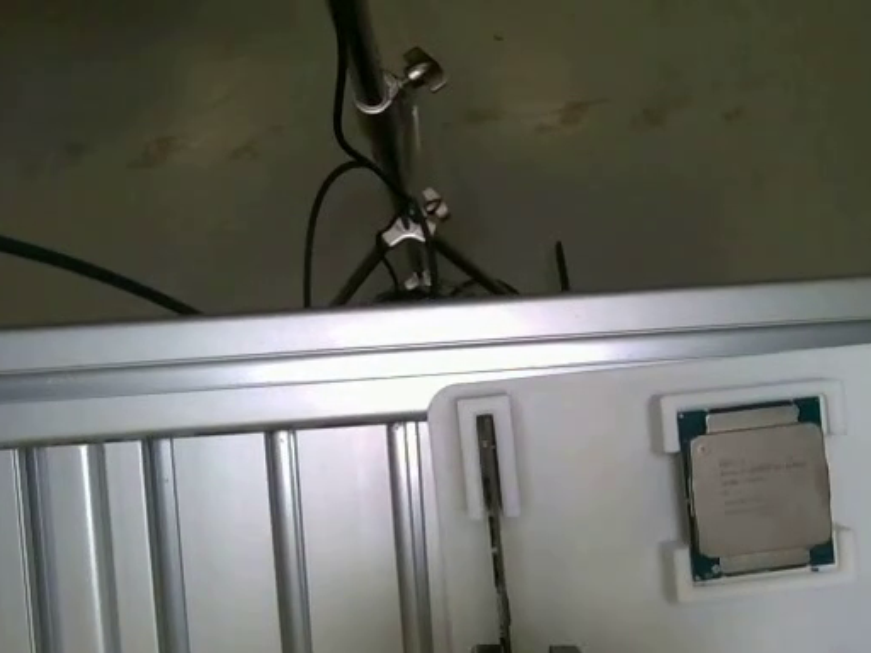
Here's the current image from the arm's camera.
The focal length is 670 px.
### Width across the square silver processor, please. (in millimetres) Just the number.
41

